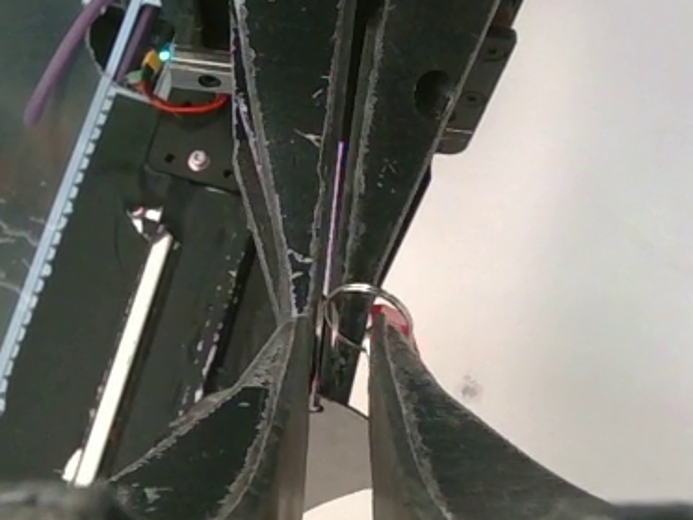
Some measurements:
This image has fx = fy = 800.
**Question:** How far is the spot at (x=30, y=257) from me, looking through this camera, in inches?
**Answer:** ~20.3 inches

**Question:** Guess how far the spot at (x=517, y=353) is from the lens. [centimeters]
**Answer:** ~53.6 centimeters

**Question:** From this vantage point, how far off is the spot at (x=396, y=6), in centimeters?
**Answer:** ~13.5 centimeters

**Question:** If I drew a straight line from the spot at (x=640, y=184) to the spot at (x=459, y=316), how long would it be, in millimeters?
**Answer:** ~166 millimeters

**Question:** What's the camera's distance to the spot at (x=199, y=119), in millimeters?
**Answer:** ~542 millimeters

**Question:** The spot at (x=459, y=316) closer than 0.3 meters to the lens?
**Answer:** No

